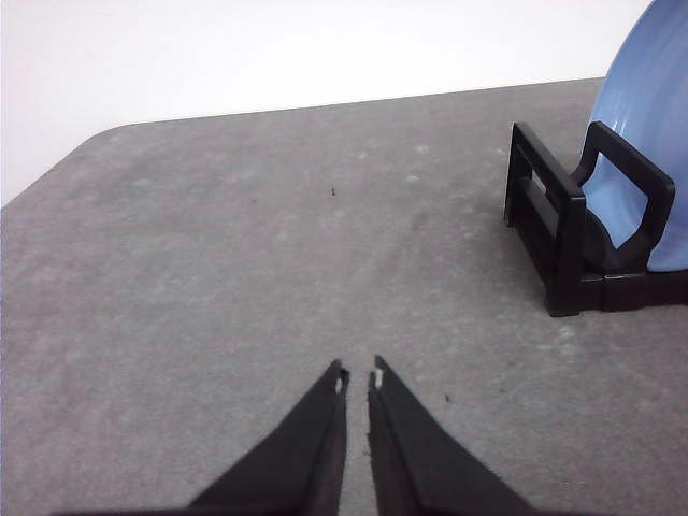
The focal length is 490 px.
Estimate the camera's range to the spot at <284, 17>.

65 cm.

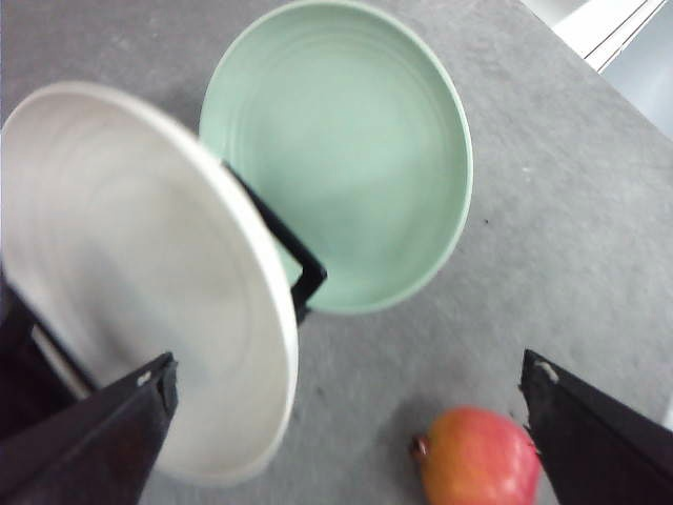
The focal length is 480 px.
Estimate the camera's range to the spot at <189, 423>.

26 cm.

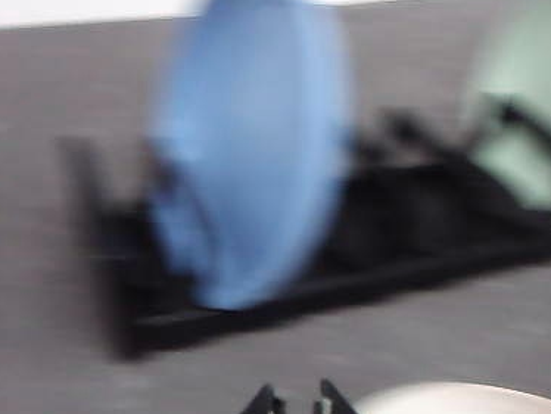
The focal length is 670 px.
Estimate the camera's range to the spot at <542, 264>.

48 cm.

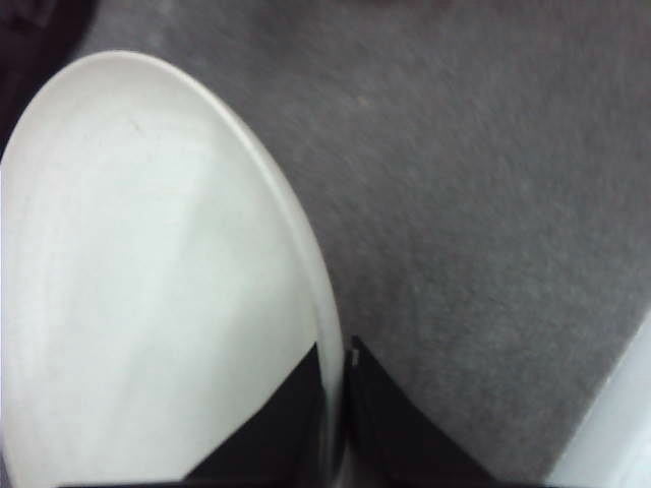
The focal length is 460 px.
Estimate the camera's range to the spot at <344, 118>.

20 cm.

